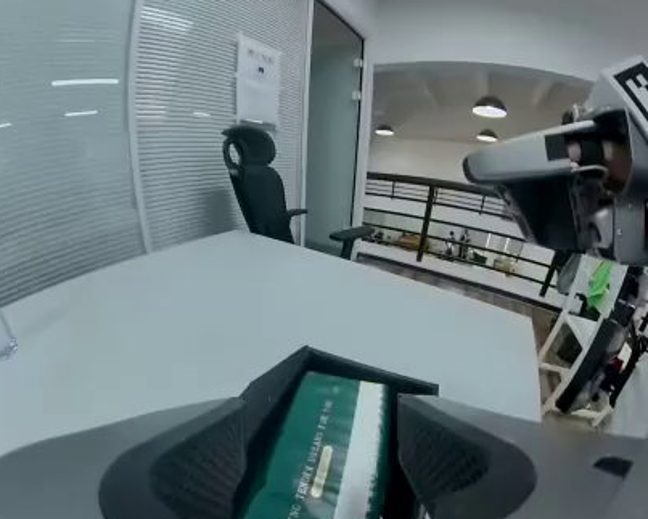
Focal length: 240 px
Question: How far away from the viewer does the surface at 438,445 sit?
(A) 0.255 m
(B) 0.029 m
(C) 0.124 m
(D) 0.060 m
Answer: D

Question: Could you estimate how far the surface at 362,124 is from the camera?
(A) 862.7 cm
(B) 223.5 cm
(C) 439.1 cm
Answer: B

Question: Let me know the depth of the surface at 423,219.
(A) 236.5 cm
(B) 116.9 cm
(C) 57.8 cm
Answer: A

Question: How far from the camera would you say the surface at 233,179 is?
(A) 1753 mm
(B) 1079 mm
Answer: B

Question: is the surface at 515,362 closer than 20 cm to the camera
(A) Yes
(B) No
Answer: B

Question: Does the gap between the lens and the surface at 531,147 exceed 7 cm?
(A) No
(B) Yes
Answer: B

